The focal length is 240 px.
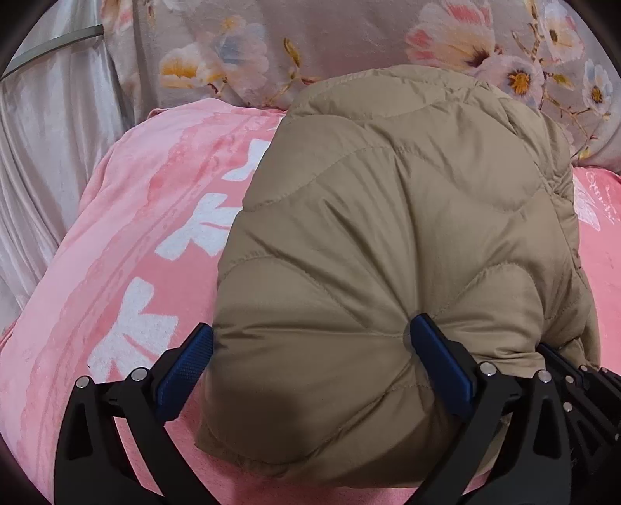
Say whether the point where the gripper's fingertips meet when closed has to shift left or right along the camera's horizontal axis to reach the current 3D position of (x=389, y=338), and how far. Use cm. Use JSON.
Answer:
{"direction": "right", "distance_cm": 3.6}

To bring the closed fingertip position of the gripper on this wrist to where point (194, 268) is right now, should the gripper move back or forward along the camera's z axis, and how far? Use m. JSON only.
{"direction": "forward", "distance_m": 0.077}

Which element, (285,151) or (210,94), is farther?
(210,94)

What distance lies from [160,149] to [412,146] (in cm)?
40.9

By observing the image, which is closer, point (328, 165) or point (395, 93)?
point (328, 165)

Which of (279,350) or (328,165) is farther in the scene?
(328,165)

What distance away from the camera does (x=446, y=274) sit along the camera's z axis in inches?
3.68

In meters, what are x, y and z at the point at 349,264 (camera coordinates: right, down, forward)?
(0.017, 0.005, 0.100)

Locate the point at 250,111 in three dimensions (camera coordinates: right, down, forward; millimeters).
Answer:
(-135, -321, 465)

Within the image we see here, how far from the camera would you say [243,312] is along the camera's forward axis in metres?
0.097

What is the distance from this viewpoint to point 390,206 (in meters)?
0.103

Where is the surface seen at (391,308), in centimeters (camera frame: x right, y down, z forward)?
(3.6, 2.5, 9.9)

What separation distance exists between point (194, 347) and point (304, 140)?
119 millimetres

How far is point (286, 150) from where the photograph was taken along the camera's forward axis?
12.7 centimetres

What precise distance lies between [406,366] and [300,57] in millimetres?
509

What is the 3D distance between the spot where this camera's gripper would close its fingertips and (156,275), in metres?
0.171

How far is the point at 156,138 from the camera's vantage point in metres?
0.353

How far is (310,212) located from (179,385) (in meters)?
0.091

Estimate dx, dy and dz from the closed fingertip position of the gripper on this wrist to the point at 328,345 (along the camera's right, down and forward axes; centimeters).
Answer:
(0.8, 0.2, -4.0)

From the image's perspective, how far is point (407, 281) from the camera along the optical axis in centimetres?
10.1

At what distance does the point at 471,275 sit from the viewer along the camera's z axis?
88 mm

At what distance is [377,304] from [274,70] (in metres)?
0.508

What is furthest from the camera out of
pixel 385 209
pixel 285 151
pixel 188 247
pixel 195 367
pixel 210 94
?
pixel 210 94

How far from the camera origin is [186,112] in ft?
1.339

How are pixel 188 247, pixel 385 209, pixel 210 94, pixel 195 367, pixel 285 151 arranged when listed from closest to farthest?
1. pixel 195 367
2. pixel 385 209
3. pixel 285 151
4. pixel 188 247
5. pixel 210 94

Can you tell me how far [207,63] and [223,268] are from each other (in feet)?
1.784

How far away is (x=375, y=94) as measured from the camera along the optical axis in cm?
13.6
